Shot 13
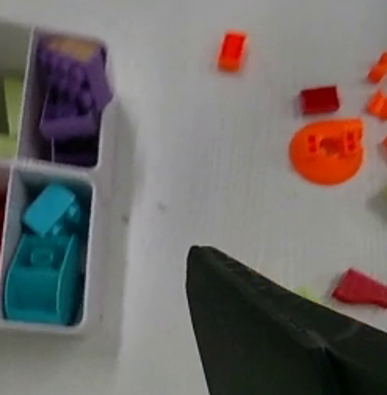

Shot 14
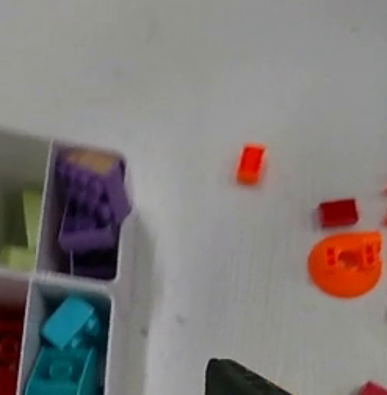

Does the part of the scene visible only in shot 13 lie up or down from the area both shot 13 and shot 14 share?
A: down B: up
A
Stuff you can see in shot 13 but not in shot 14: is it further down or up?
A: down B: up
A
